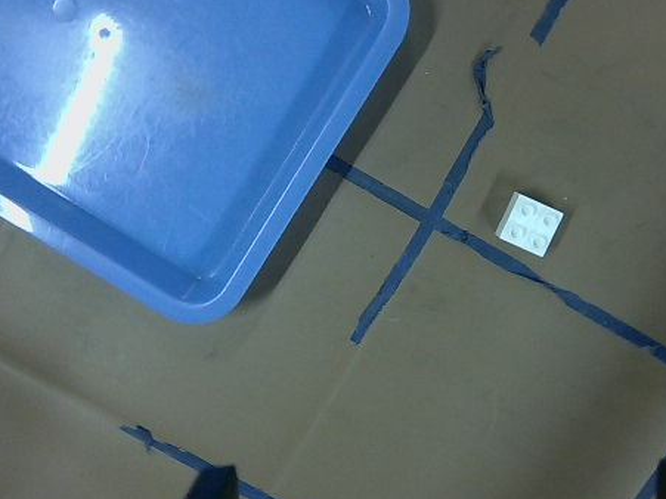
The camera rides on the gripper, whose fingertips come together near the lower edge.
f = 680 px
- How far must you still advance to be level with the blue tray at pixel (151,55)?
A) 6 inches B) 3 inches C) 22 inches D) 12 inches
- D
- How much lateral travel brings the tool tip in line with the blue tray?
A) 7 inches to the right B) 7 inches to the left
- B
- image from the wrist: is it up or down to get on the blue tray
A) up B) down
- A
